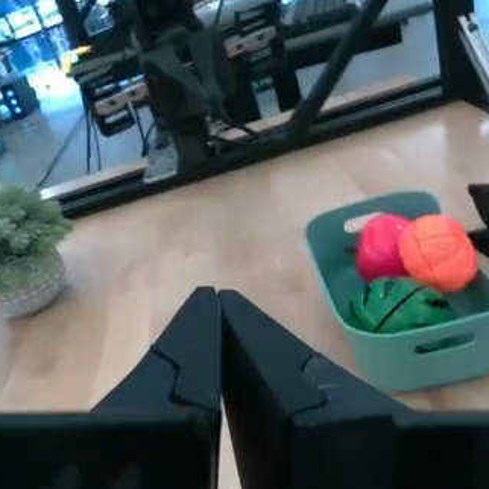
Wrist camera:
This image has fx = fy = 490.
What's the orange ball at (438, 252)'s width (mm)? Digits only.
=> 42
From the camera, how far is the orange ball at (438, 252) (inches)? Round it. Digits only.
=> 12
